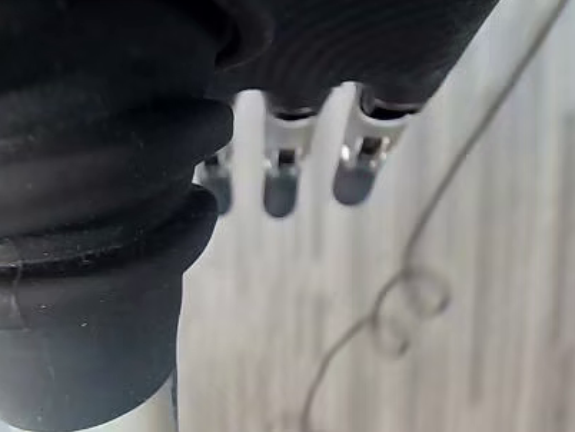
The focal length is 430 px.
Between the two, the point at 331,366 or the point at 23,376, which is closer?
the point at 23,376

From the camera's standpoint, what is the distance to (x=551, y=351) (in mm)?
640

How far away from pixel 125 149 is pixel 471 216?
0.693 meters

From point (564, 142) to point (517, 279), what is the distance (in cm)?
19.2

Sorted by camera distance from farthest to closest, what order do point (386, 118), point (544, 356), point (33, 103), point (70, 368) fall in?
point (544, 356) > point (386, 118) > point (70, 368) > point (33, 103)

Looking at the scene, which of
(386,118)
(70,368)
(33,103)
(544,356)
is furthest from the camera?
(544,356)

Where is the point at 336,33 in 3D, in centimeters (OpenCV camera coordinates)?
(0.8, -2.9, 7.3)

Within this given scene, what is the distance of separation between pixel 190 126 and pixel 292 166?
13.8 centimetres

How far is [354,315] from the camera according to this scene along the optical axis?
800 millimetres

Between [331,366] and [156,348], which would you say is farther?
[331,366]

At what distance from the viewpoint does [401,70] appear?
93 millimetres

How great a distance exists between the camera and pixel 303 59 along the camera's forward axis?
0.079 m

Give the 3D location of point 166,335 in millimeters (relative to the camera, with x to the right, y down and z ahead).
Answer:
(-20, 20, 70)

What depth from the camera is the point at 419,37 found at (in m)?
0.080

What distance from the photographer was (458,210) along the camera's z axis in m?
0.685

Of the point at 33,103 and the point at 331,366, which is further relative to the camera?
the point at 331,366

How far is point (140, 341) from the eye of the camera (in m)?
0.065

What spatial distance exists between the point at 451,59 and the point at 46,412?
10.4cm

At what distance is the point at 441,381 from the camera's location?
738mm

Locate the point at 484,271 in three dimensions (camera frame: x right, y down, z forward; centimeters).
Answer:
(28.7, 8.3, 68.5)

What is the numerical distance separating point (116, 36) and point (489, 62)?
676mm

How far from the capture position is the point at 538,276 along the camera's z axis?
2.117 feet

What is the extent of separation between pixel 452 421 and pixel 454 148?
0.440 meters
